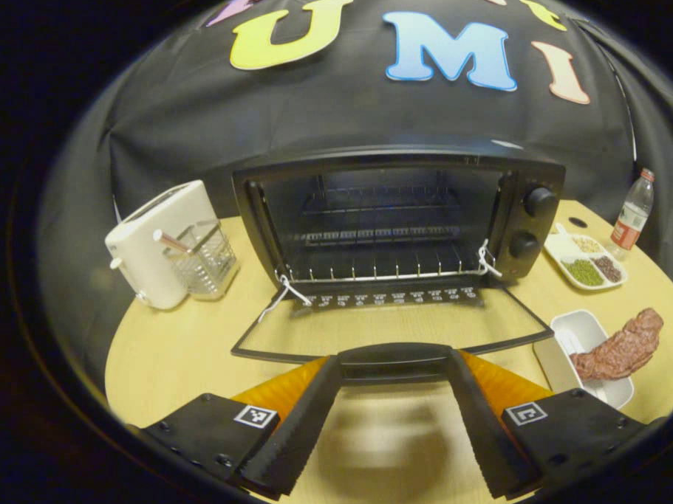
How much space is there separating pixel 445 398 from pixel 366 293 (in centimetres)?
18.0

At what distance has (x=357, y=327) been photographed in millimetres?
269

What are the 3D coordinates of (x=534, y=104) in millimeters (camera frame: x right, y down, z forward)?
(504, -481, 345)

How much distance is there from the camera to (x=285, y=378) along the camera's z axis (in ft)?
0.37

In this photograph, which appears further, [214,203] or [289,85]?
[214,203]

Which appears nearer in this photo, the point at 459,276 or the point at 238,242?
the point at 459,276

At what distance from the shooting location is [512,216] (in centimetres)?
19.7

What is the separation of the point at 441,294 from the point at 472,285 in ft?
0.15

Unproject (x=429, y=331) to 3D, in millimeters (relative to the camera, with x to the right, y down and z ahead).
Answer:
(103, 106, 241)

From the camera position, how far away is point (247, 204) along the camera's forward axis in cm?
23.2

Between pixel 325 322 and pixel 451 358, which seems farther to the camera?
pixel 325 322

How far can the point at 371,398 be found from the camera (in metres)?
0.19

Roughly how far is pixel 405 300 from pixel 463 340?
0.314 feet

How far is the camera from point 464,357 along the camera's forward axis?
115 millimetres

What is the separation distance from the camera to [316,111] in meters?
0.47

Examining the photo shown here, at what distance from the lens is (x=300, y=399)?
0.09m

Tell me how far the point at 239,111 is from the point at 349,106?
28.0 centimetres
